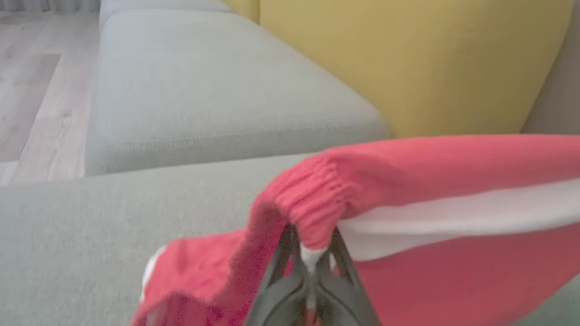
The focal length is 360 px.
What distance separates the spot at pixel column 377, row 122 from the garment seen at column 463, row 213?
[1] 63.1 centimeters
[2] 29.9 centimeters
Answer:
1
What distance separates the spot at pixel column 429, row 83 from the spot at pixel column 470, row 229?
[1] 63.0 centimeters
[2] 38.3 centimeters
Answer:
1
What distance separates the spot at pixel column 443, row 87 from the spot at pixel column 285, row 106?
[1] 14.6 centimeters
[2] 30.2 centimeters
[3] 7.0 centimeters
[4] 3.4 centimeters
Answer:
2
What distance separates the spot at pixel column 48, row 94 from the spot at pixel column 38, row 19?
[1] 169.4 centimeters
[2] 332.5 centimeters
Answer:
1
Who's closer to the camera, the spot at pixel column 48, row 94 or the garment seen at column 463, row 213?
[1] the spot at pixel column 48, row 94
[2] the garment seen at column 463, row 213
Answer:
2
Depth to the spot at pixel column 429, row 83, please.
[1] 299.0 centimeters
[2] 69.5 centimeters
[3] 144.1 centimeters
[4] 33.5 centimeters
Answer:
2
